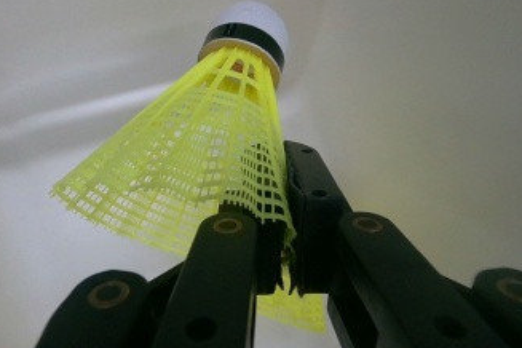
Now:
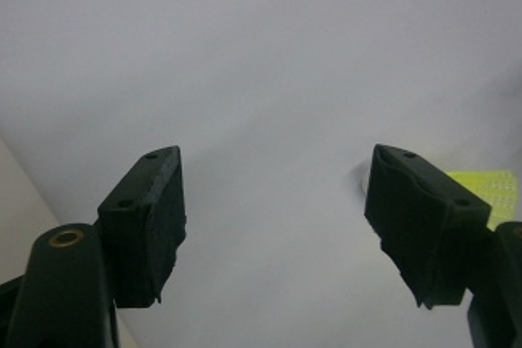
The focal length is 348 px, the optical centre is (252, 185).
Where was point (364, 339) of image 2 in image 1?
out of view
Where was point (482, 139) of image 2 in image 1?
out of view
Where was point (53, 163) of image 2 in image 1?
[339, 151]
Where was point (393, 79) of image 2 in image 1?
out of view
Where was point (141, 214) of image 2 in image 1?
on the gripper
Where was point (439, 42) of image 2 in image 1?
out of view
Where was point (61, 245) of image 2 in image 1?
on the gripper
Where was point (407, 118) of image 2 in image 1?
out of view
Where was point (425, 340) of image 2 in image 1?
out of view
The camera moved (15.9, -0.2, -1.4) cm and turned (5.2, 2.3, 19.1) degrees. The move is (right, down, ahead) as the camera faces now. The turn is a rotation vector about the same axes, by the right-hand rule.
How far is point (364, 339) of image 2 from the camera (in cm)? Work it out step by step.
Same point in image 1: out of view, so can't triangulate
Estimated depth ≈ 22.7 cm
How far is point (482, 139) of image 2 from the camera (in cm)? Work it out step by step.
Same point in image 1: out of view, so can't triangulate
Estimated depth ≈ 26.7 cm
